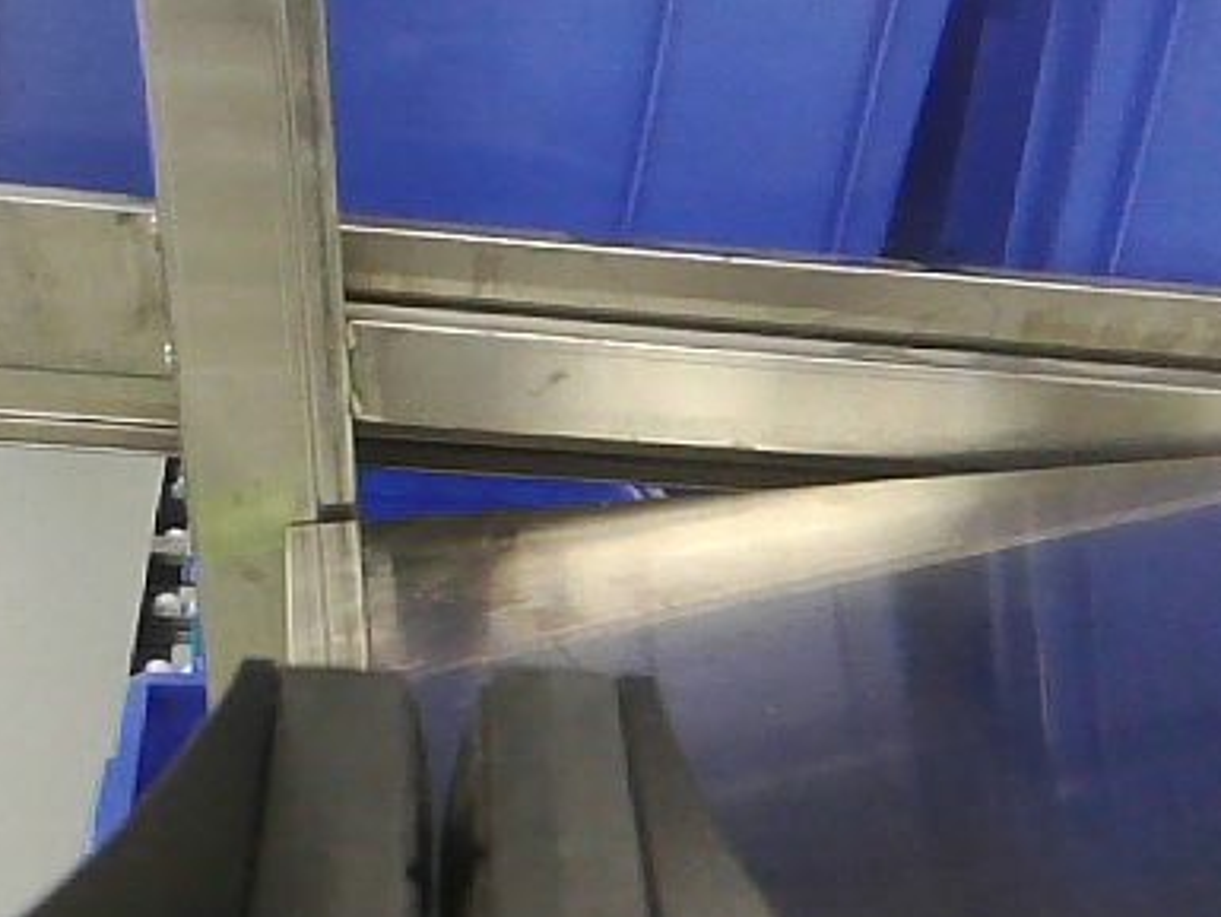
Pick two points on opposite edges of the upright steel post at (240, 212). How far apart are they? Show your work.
Actual size ~ 5.8 cm
Opposite edges: (159, 221), (333, 203)
Apparent size = sqrt((333 - 159)**2 + (221 - 203)**2) = 175 px
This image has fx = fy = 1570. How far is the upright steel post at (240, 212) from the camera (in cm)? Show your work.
Depth = focal length * actual size / apparent size = 1570 * 5.8 / 175 = 52.0 cm
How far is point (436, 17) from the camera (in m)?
0.645
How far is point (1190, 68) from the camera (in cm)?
63.3
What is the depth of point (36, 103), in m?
0.629
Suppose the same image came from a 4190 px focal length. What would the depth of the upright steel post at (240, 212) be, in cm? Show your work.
Depth = focal length * actual size / apparent size = 4190 * 5.8 / 175 = 138.9 cm
